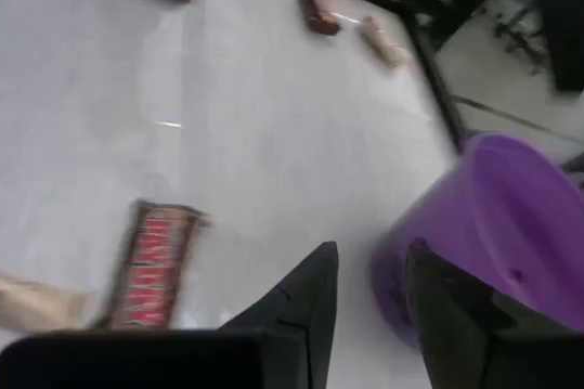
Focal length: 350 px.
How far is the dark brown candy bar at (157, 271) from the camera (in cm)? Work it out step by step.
True size: about 3.2 cm
Endpoints: (122, 260), (180, 278)
Size in the image = sqrt((180 - 122)^2 + (278 - 260)^2) = 61 px
Depth = focal length * true size / size in the image = 350 * 3.2 / 61 = 18.4 cm
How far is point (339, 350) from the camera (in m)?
0.230
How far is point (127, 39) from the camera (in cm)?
26.2
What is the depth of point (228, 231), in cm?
23.0
